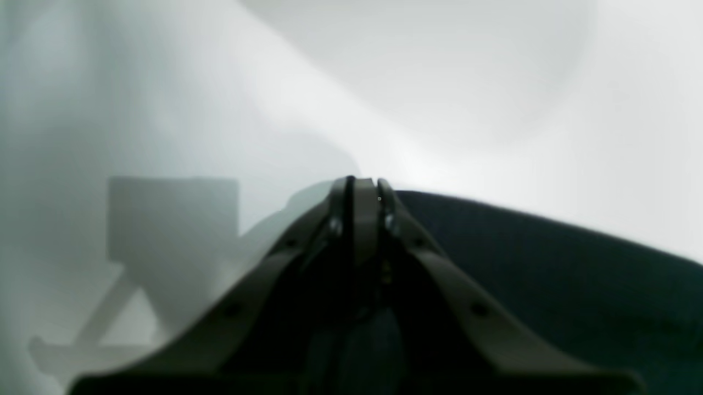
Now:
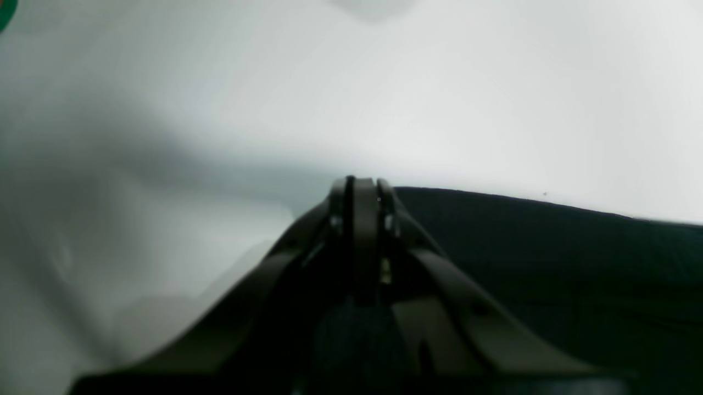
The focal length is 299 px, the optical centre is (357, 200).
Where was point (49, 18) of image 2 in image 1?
out of view
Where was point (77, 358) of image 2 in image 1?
out of view
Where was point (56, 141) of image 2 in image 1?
out of view
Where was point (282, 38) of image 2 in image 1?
[241, 157]
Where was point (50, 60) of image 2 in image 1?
out of view
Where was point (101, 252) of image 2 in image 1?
out of view
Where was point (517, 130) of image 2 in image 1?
out of view
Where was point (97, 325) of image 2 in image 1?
out of view
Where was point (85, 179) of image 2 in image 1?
out of view
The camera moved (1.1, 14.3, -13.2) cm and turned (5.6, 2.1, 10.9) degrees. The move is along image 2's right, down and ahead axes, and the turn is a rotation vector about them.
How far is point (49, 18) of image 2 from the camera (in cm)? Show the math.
Same point in image 1: out of view, so can't triangulate
Estimated depth ≈ 24.5 cm
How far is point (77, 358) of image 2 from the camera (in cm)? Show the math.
Same point in image 1: out of view, so can't triangulate
Estimated depth ≈ 21.9 cm
